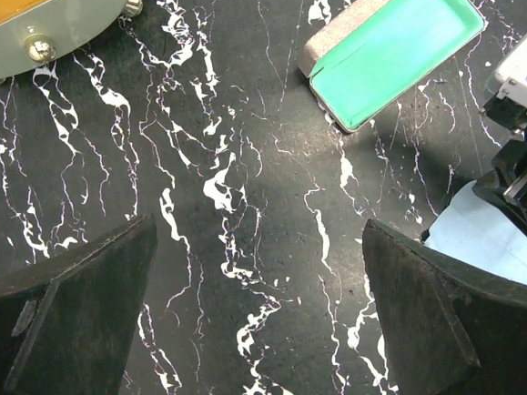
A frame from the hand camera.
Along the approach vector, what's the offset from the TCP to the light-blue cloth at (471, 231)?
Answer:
0.101 m from the fingertips.
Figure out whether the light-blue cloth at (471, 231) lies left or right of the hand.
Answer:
Looks like right.
